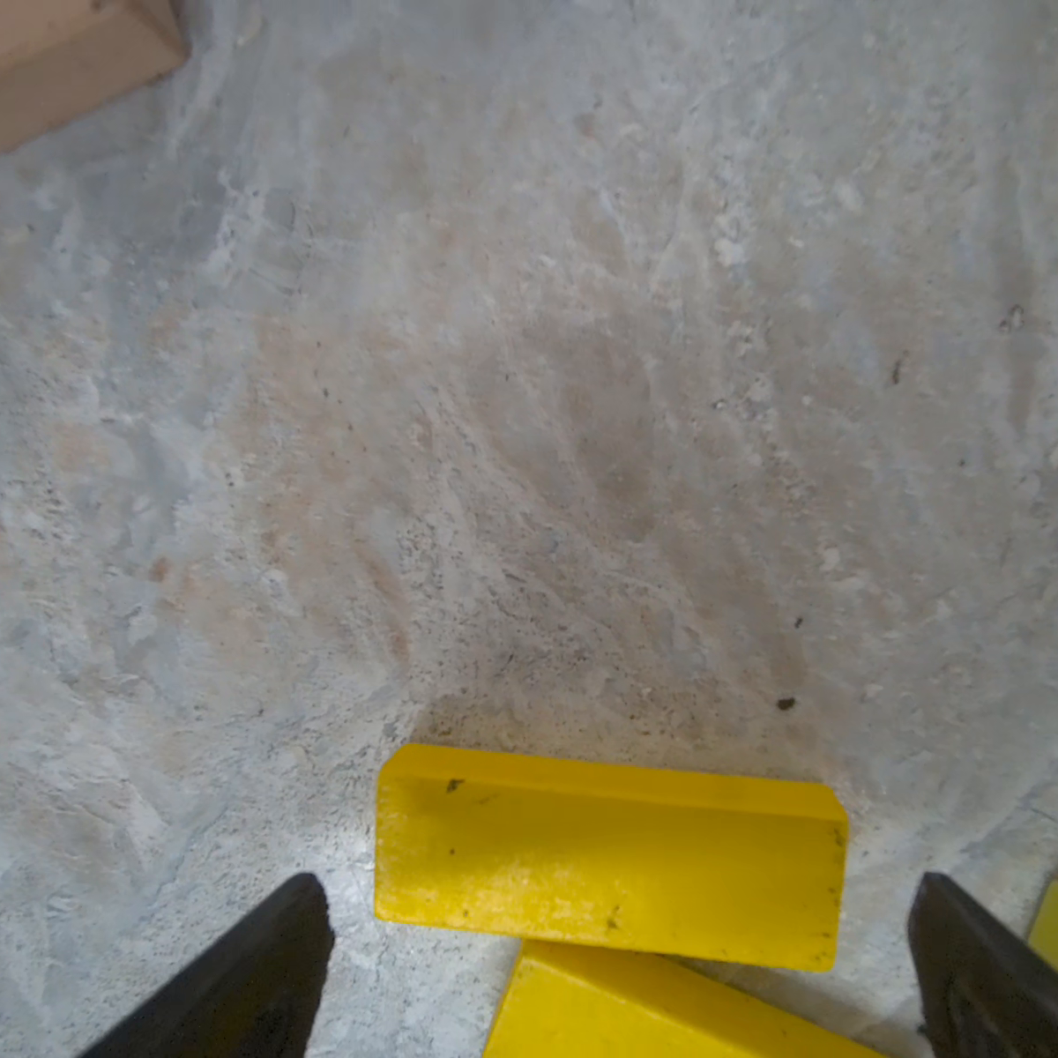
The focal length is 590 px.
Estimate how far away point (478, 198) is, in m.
0.12
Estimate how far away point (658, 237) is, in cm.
11.6
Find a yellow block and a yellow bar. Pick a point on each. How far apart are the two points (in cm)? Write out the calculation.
Yellow block: pixel (697, 865), depth ~ 11.5 cm
Yellow bar: pixel (592, 1001), depth ~ 11.8 cm
Gap across the image ~ 3.4 cm
Depth gap = 11.8 - 11.5 = 0.3 cm
Total distance = sqrt(gap across the image**2 + depth gap**2) = sqrt(3.4**2 + 0.3**2) = 3.4 cm
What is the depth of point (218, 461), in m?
0.13
